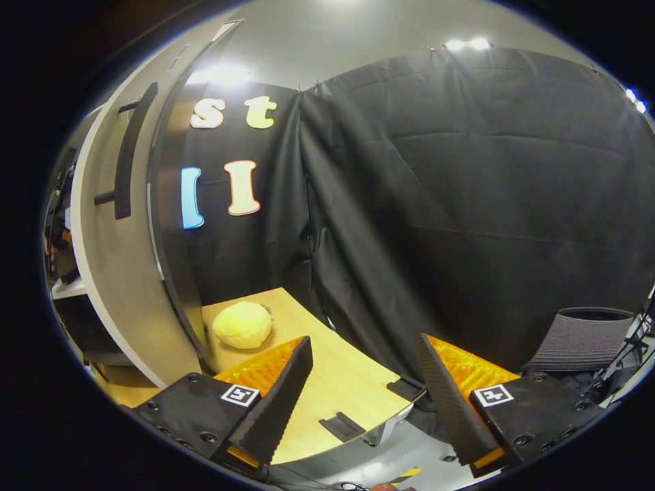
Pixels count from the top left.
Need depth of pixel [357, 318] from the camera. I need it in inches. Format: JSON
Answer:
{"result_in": 33.4}
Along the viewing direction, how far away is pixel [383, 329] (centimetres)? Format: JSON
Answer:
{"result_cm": 79.5}
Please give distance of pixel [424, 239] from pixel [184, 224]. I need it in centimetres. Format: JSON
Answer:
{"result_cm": 86.5}
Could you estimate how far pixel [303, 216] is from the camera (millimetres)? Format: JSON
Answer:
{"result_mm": 1030}
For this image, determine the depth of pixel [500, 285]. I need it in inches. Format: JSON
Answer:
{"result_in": 19.3}
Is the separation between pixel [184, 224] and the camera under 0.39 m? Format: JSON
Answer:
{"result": false}
